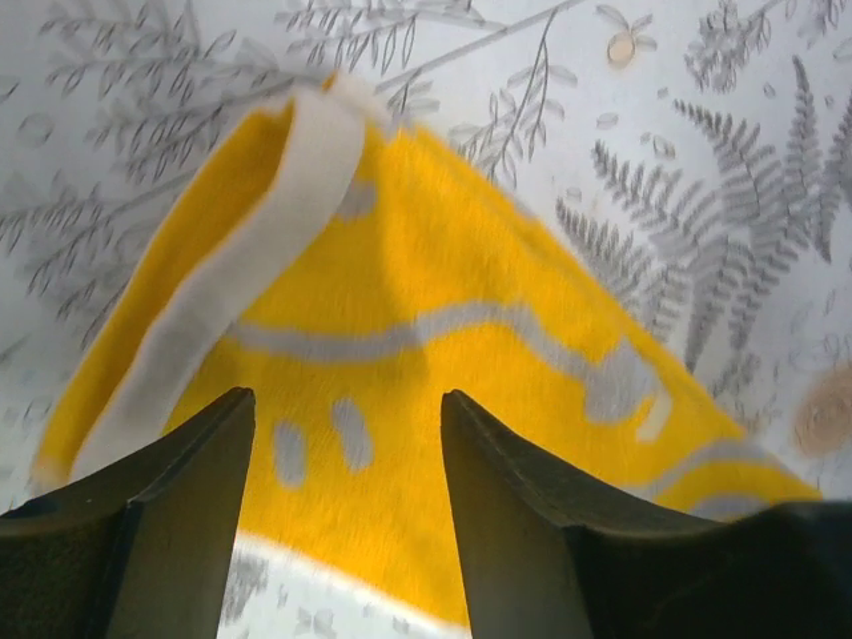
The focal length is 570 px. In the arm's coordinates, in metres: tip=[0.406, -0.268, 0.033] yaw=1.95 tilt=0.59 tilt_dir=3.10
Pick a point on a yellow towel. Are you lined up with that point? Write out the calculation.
Yellow towel: at (352, 286)
Going straight down, the gripper lands at: (331, 371)
Error right in the image ~ 0.006 m
Error up in the image ~ 0.025 m
Image right, in the arm's axes = (cos(yaw), sin(yaw)) = (cos(1.95), sin(1.95)) = (-0.370, 0.929)
Image up, in the arm's axes = (-sin(yaw), cos(yaw)) = (-0.929, -0.370)
Move = error right * image right + error up * image up = 0.006 * (-0.370, 0.929) + 0.025 * (-0.929, -0.370) = (-0.025, -0.004) m
New position = tip + move = (0.406, -0.268) + (-0.025, -0.004) = (0.381, -0.272) m
Distance to move = sqrt((-0.025)**2 + (-0.004)**2) = 0.025 m
Lined up (within 0.02 m)? 0.025 >= 0.02, so no
